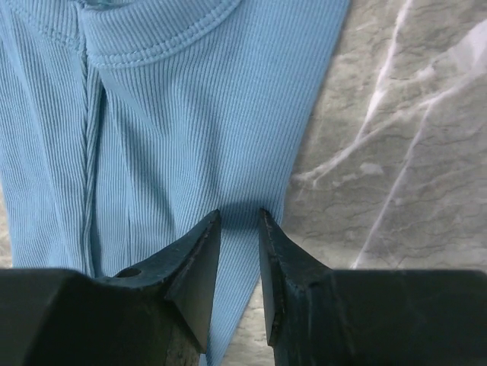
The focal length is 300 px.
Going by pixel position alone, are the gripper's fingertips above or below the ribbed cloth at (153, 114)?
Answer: The gripper's fingertips appear below the ribbed cloth at (153, 114) in the picture.
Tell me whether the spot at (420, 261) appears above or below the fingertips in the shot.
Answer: The spot at (420, 261) appears below the fingertips in the shot.
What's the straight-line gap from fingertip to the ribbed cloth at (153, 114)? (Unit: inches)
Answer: I estimate 2.6 in.
